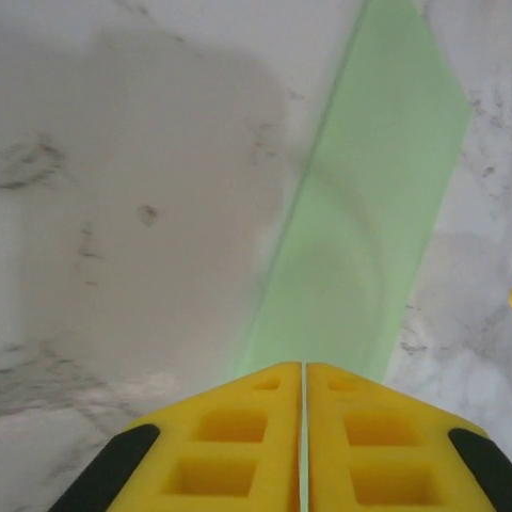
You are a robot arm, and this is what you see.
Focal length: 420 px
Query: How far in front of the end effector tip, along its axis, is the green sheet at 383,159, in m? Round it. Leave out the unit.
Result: 0.09
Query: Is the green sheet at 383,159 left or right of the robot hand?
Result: right
